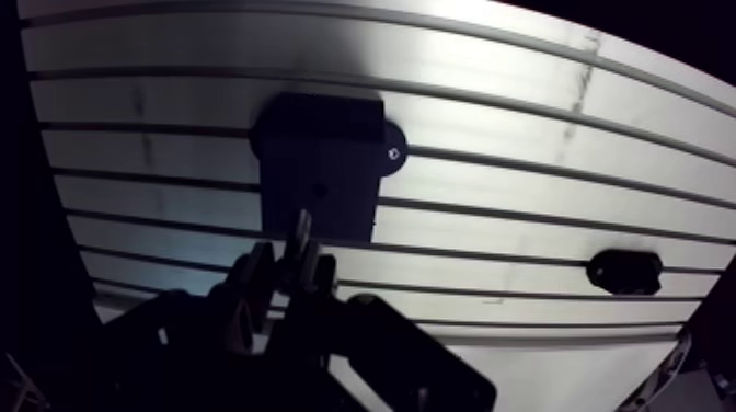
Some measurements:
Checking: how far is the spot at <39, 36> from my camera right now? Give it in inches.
About 9.8 in from the camera.

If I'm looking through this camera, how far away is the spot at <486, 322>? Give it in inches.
I'd estimate 17.4 in.

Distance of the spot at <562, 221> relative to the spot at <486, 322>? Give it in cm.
14.8 cm

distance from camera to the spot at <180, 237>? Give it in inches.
Roughly 14.8 in.

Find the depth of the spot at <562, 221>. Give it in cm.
Close to 36.1 cm.

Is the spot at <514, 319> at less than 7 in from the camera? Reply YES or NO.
NO

